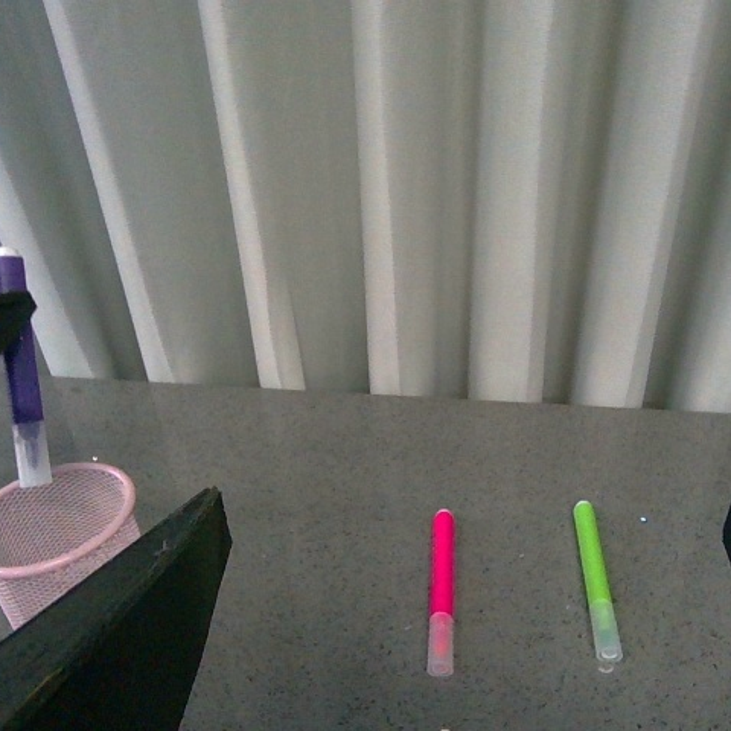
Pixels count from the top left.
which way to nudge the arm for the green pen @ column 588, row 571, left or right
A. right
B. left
A. right
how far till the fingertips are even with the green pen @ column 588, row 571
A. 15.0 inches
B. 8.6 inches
B. 8.6 inches
